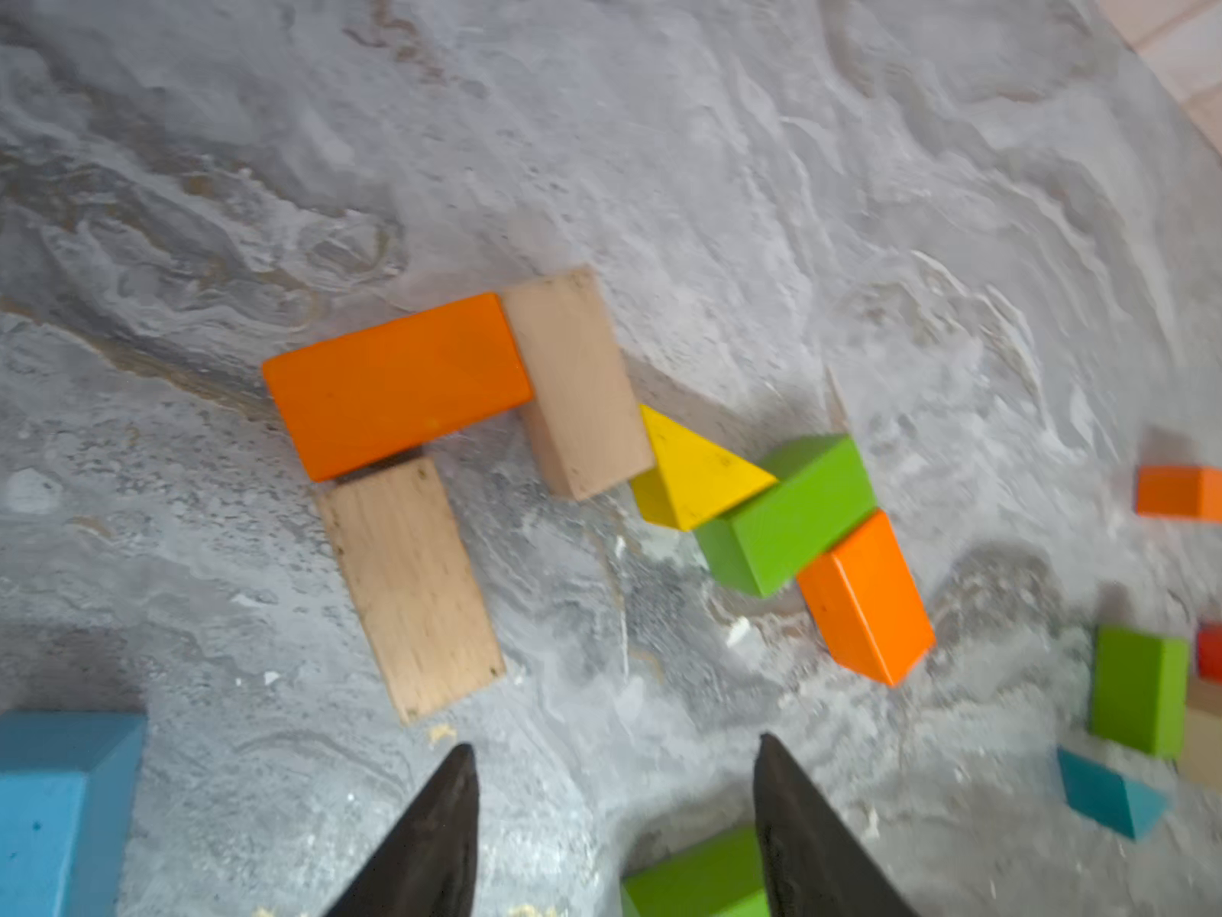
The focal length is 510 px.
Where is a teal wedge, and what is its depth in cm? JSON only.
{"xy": [1111, 794], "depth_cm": 26.3}
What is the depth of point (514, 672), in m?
0.169
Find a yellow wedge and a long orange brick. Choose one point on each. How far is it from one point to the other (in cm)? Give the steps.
Yellow wedge: at (690, 469), depth ≈ 16.1 cm
Long orange brick: at (397, 382), depth ≈ 12.9 cm
Offset across the image ≈ 8.1 cm
Depth offset = 16.1 − 12.9 = 3.2 cm
Total distance = √(offset across the image² + depth offset²) = √(8.1² + 3.2²) = 8.7 cm
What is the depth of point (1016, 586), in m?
0.269
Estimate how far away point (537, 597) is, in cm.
17.1
